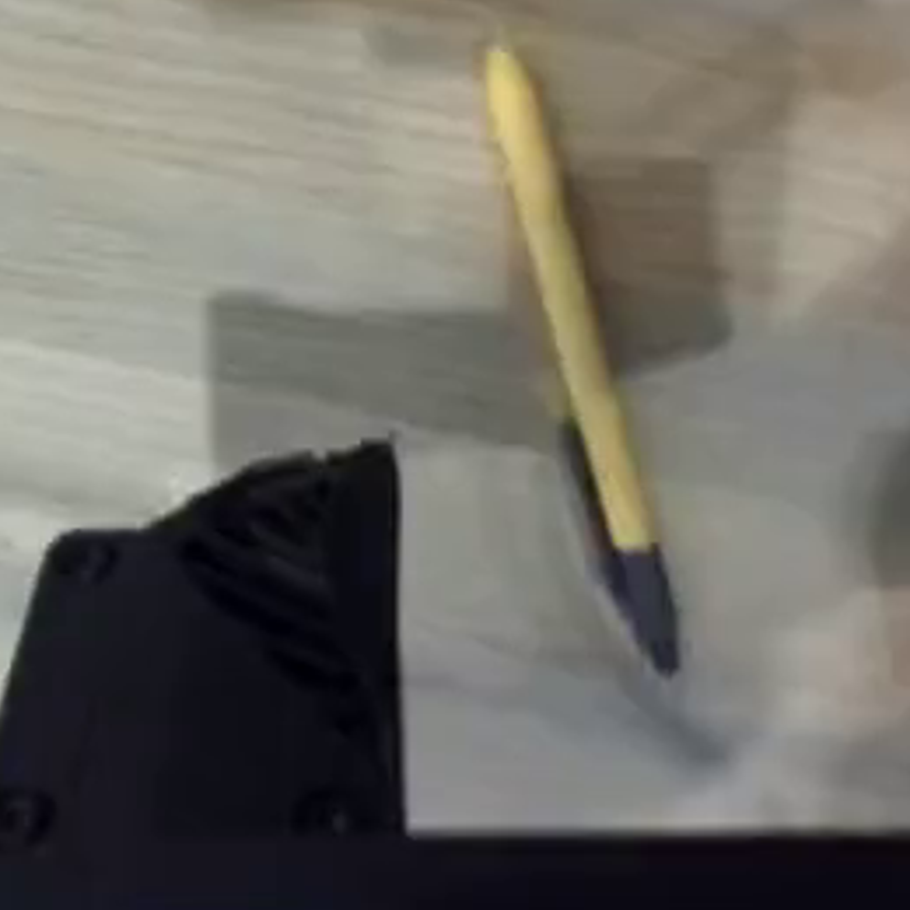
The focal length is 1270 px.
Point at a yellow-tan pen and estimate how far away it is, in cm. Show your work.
Position in the image: (600, 442)
Opposite edges: (492, 48), (660, 669)
Size in the image = √((660 − 492)² + (669 − 48)²) = 643 px
True size ≈ 14.8 cm
Distance from the camera = focal length × true size / size in the image = 1270 × 14.8 / 643 = 29.2 cm
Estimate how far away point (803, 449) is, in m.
0.29
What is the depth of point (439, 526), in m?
0.29
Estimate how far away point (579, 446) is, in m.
0.29
